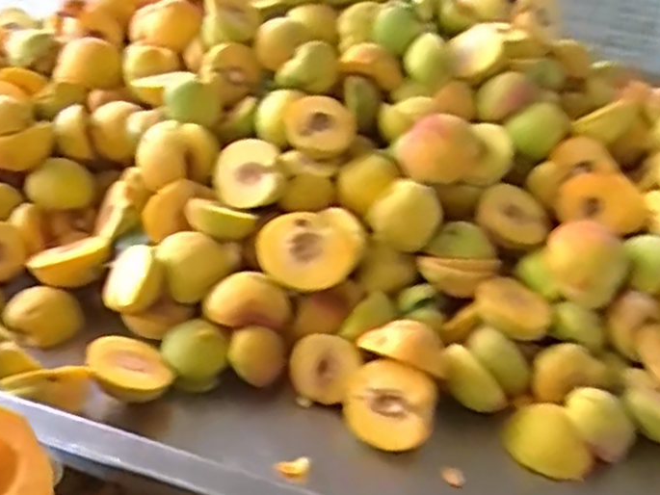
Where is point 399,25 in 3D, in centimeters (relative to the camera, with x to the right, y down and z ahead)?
(7.1, -22.6, 71.8)

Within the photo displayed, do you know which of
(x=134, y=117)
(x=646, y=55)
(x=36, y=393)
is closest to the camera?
(x=36, y=393)

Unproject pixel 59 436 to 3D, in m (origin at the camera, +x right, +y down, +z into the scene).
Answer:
(-0.173, 0.121, 0.444)

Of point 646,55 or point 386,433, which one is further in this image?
point 646,55

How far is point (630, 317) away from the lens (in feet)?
1.942

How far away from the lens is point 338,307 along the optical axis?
2.015ft

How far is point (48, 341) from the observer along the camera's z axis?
23.26 inches

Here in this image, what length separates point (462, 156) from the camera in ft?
2.074

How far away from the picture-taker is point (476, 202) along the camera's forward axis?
650mm

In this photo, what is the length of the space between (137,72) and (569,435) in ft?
1.843

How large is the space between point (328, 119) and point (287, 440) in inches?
11.70

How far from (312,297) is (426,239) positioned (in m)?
0.112

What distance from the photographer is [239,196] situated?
2.069ft

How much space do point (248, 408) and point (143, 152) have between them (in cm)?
26.5

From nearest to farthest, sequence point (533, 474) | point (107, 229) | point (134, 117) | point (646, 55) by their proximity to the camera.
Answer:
1. point (533, 474)
2. point (107, 229)
3. point (134, 117)
4. point (646, 55)

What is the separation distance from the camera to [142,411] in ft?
1.819

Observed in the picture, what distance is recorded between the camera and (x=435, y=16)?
0.824m

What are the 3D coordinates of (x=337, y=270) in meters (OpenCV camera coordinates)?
(0.006, 0.019, 0.587)

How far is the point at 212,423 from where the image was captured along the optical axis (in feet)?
1.842

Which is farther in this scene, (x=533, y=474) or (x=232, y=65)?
(x=232, y=65)

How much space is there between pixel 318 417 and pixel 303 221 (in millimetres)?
166

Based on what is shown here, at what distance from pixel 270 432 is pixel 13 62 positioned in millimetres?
562
